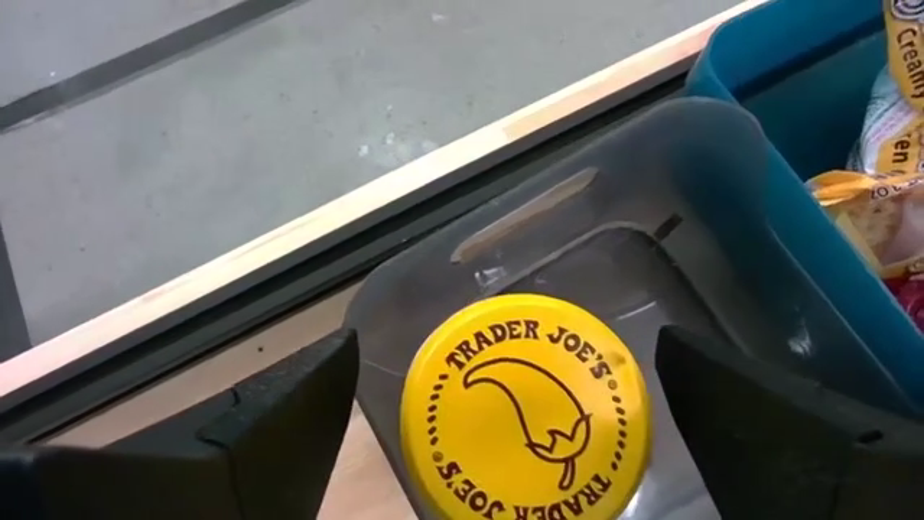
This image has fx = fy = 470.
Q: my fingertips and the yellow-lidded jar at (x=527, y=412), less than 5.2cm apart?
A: yep
